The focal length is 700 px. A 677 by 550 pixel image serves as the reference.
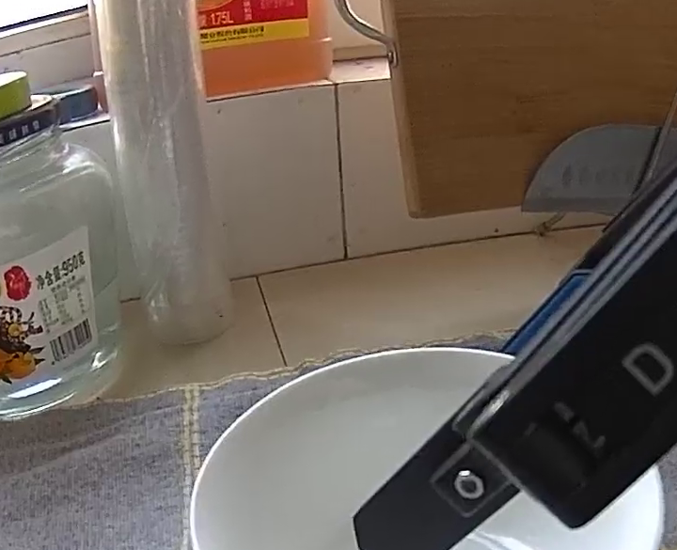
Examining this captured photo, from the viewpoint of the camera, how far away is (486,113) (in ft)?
1.11

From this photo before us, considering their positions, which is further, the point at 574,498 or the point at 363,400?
the point at 363,400

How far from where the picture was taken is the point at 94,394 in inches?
12.47

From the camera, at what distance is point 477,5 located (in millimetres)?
332

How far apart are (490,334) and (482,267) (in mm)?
80

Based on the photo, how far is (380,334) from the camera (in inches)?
13.71

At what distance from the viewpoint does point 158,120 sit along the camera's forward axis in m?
0.32

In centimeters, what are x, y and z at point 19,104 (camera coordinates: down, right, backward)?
(-7.9, -14.0, -28.1)

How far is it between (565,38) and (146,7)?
20.8cm

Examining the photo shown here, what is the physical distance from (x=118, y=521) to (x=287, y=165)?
23.0 cm

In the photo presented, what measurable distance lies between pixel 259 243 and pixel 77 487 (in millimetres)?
199

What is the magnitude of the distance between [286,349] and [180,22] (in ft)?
0.54

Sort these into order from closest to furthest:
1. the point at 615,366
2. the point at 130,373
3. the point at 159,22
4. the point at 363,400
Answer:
the point at 615,366
the point at 363,400
the point at 159,22
the point at 130,373

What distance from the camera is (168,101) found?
0.31 metres

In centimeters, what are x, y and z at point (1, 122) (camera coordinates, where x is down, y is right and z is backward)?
(-6.9, -14.2, -26.9)

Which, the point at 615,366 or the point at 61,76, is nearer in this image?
the point at 615,366

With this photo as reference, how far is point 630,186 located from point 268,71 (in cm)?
20.9

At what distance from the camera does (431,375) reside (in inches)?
7.64

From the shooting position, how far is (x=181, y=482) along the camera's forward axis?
0.838 ft

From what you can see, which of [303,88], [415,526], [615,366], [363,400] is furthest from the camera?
[303,88]

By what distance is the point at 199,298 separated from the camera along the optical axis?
0.35 meters

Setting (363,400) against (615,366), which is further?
(363,400)

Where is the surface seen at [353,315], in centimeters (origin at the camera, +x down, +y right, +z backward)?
(2.1, 0.8, -36.8)
